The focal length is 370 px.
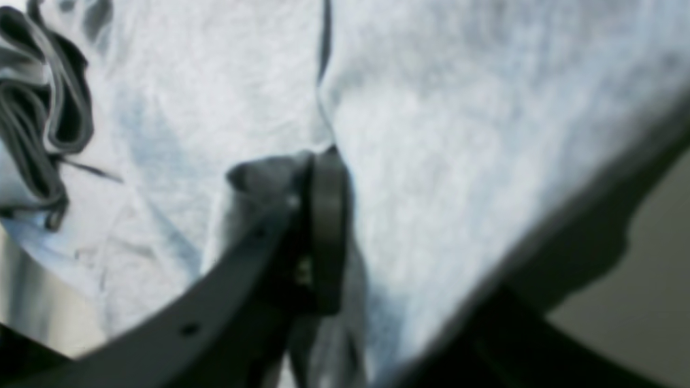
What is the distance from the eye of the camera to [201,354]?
0.168ft

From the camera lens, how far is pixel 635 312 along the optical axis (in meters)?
0.086

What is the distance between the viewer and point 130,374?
49 mm

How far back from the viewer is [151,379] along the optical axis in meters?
0.047

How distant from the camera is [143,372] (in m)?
0.049

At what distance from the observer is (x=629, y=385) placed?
48mm
